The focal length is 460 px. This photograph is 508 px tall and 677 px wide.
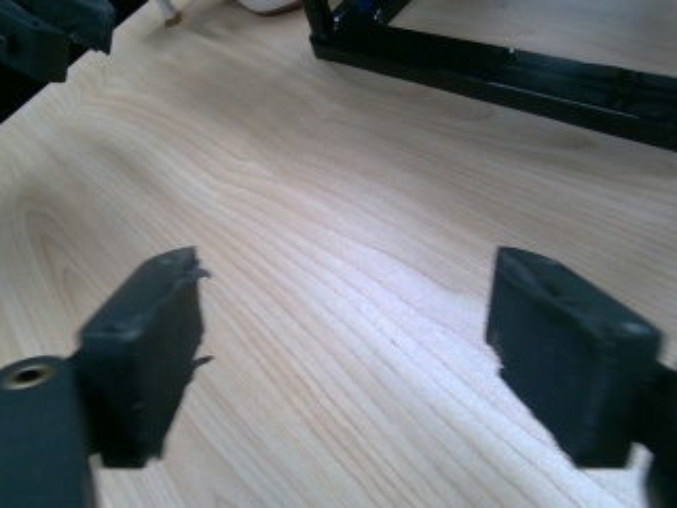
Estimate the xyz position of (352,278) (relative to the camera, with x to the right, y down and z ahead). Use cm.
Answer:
(0.6, 1.1, 21.7)

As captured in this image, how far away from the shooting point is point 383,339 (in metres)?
0.196

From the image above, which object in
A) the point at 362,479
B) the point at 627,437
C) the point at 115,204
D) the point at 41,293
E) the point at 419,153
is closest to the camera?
the point at 627,437

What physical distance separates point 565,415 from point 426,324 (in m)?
0.120

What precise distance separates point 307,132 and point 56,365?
236 mm

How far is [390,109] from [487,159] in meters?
0.070

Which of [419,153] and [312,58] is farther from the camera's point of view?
[312,58]

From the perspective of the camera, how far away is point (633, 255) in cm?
18.4

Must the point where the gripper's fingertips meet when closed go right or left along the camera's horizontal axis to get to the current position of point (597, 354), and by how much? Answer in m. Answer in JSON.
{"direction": "right", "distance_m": 0.035}

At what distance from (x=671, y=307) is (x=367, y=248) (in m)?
0.119

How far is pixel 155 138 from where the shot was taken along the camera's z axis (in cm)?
33.2

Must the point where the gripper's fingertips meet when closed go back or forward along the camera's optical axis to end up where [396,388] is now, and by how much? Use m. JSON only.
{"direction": "forward", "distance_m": 0.071}

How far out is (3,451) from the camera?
51 millimetres

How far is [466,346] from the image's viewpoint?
184 mm

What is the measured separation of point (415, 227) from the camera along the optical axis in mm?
221

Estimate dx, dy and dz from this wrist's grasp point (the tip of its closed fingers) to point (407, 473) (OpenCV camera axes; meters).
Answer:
(0.023, 0.072, 0.053)

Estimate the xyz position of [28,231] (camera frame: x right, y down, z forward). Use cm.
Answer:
(-22.7, -1.6, 32.1)

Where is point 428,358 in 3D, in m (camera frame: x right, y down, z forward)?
(0.035, 0.042, 0.186)

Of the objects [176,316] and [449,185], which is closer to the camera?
[176,316]

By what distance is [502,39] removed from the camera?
0.272 m

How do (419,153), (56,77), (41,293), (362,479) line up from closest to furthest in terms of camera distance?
(362,479) < (56,77) < (419,153) < (41,293)

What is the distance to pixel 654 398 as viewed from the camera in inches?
2.63

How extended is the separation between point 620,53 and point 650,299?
13.6cm

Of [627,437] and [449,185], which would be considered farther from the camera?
[449,185]

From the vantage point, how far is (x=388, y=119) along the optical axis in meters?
0.266

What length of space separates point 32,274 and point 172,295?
0.278m

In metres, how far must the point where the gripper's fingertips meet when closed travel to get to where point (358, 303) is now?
0.097
